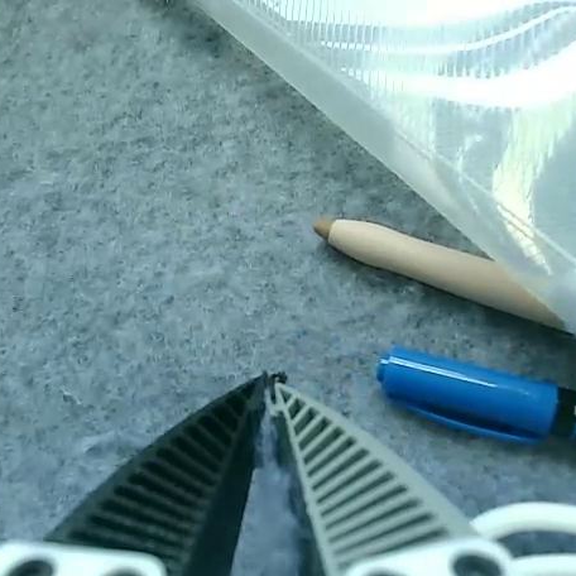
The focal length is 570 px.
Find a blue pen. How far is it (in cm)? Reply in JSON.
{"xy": [480, 401], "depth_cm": 14.0}
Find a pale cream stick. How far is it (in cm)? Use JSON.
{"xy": [457, 272], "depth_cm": 14.9}
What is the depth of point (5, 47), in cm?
21.1
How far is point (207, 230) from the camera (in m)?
0.174
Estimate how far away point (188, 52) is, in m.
0.191
